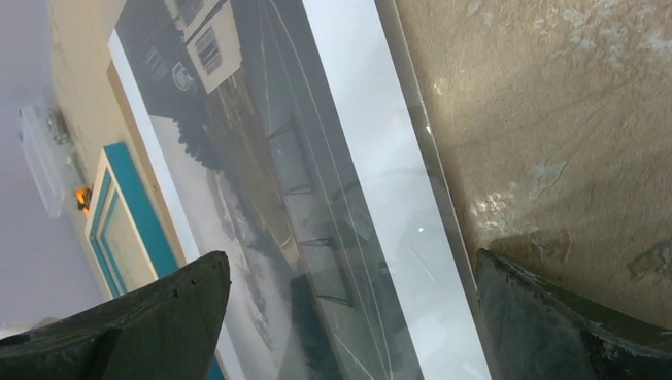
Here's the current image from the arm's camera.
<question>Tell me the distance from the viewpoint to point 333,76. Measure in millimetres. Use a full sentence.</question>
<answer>From the lens, point 333,76 is about 179 mm away.</answer>
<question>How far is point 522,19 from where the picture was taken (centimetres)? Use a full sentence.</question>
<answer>Point 522,19 sits 11.6 cm from the camera.</answer>
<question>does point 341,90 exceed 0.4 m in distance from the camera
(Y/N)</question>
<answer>N</answer>
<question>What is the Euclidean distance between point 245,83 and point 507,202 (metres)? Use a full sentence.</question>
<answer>The estimated distance from point 507,202 to point 245,83 is 0.151 m.</answer>
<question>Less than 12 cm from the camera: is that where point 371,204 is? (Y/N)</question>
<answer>N</answer>
